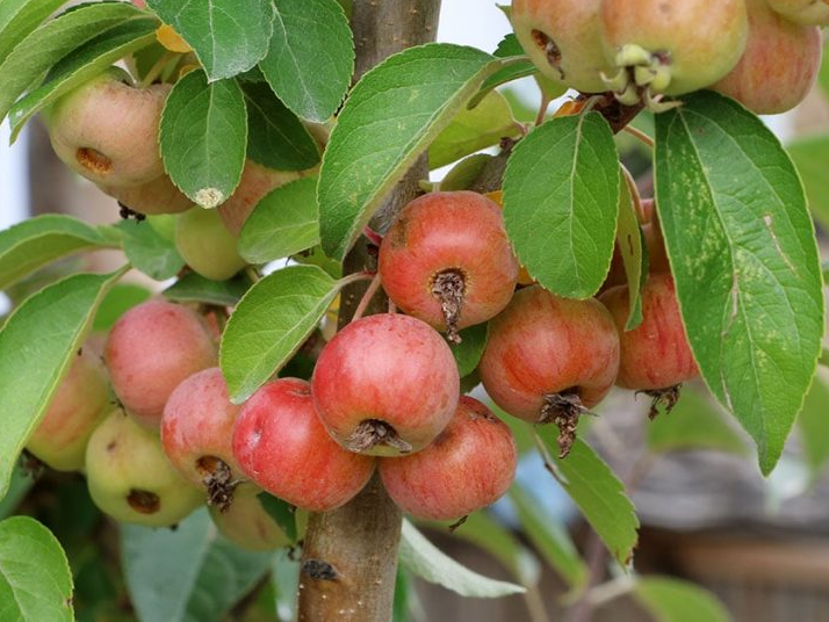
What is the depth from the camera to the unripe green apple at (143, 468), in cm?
98.5
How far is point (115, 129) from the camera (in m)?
0.932
